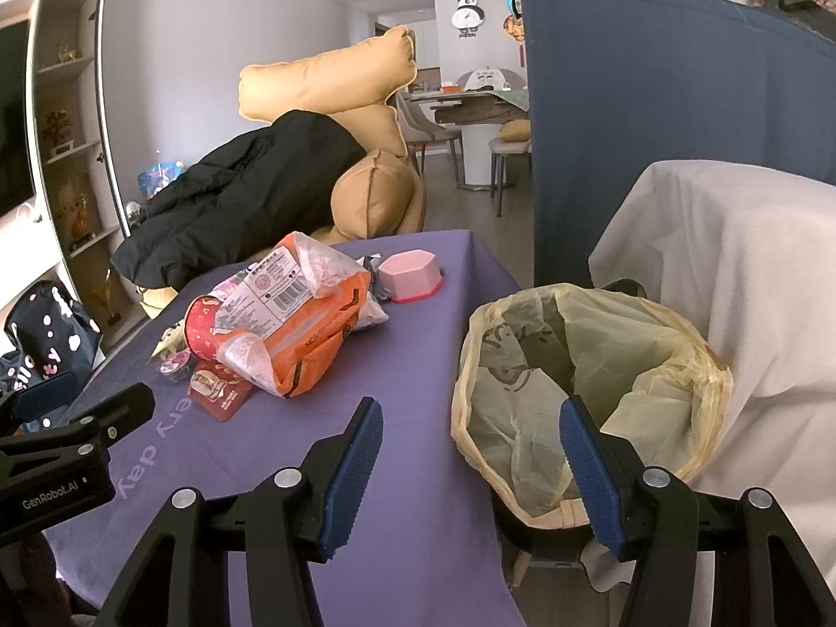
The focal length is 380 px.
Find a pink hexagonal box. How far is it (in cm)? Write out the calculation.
Location: (410, 273)
Edges: (383, 284), (438, 267)
Size in the image = √((438 − 383)² + (284 − 267)²) = 58 px
Physical size ≈ 6.1 cm
Distance = focal length × physical size / size in the image = 380 × 6.1 / 58 = 40.0 cm
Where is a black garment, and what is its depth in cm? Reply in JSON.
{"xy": [264, 186], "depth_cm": 69.2}
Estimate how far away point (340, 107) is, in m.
1.009
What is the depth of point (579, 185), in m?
0.490
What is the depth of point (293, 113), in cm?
87.3
